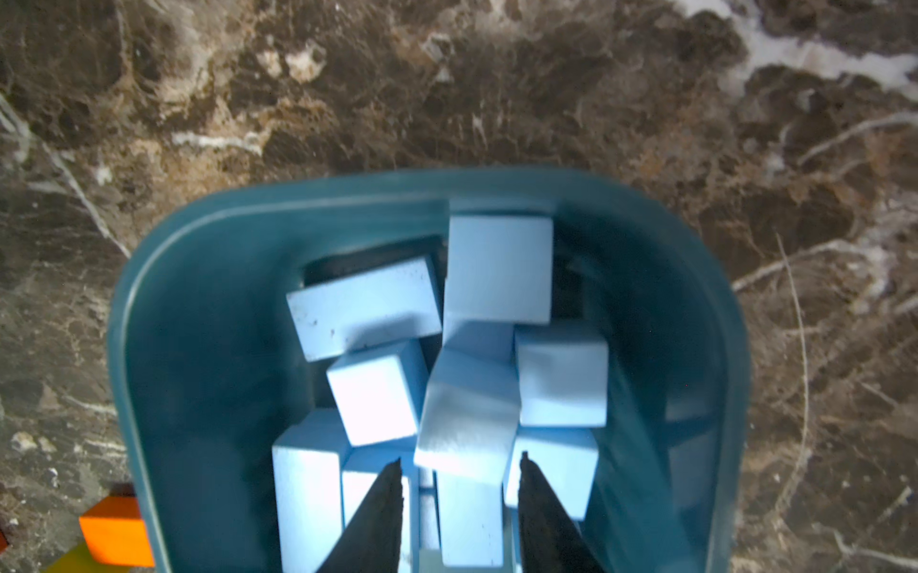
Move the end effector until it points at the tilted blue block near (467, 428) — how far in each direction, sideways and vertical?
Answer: right by 0.4 centimetres, up by 0.4 centimetres
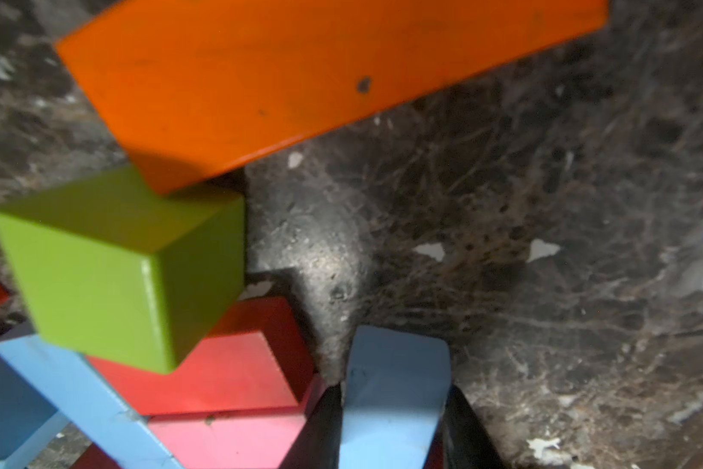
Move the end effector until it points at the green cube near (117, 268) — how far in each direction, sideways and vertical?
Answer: left by 4.9 centimetres, up by 6.0 centimetres
